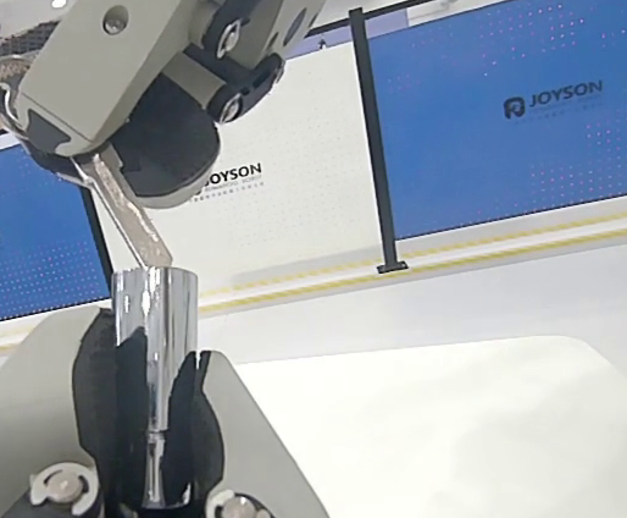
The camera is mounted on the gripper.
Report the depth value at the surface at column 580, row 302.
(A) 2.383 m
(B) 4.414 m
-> A
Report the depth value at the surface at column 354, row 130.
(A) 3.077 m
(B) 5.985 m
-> A
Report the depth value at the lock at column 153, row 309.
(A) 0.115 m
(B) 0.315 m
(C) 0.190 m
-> A
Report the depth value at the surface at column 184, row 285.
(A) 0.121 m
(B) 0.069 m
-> A
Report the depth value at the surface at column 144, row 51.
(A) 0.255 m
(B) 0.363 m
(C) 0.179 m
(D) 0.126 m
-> D
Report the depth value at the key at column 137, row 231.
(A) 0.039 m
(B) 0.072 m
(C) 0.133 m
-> C
